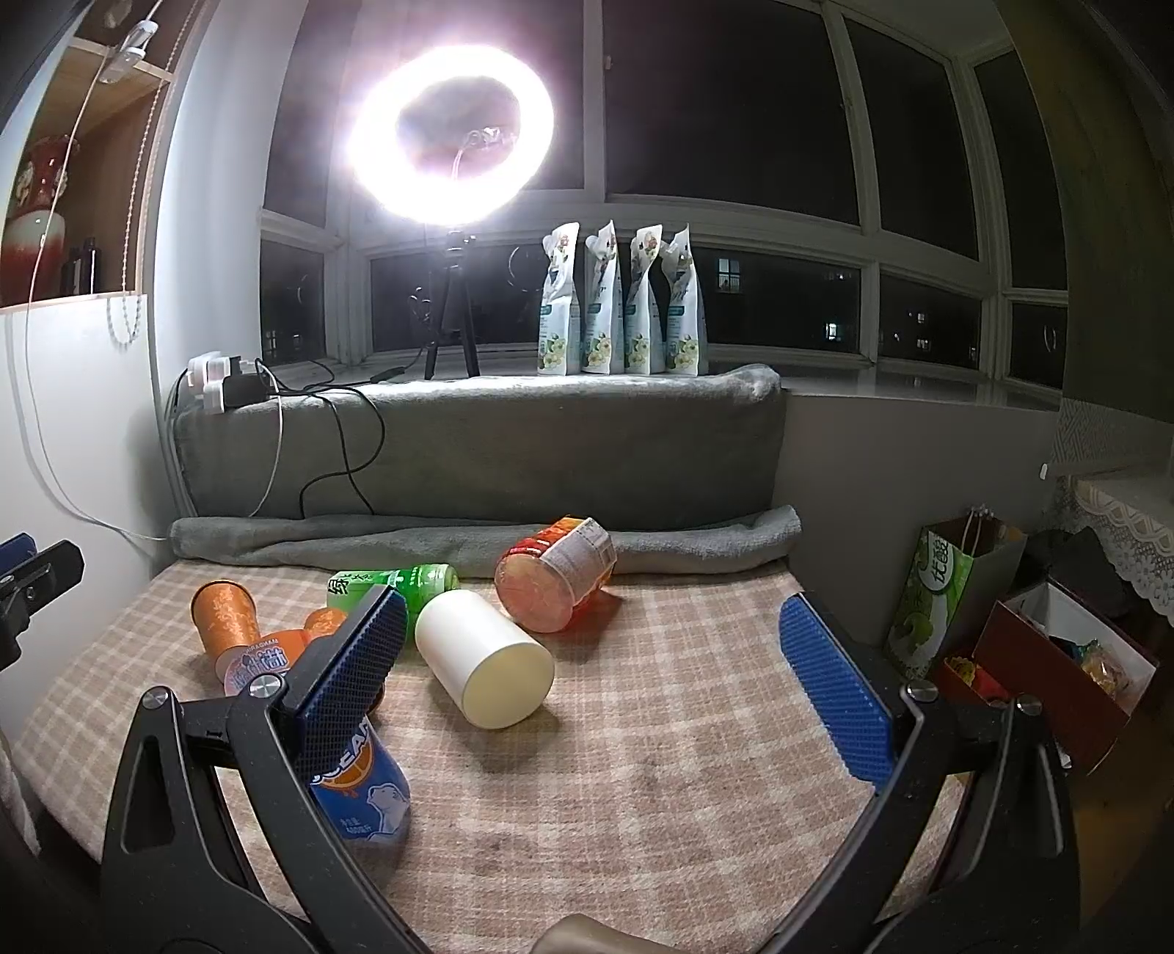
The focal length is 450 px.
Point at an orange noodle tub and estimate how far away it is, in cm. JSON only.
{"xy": [559, 574], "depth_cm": 35.2}
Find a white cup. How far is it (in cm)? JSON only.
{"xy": [480, 665], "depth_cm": 25.1}
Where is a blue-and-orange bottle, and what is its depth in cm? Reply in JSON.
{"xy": [359, 782], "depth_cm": 15.6}
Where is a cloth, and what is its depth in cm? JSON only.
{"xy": [661, 770], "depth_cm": 23.5}
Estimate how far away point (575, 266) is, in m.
0.604
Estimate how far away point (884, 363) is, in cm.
123.8
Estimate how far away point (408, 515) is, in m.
0.501
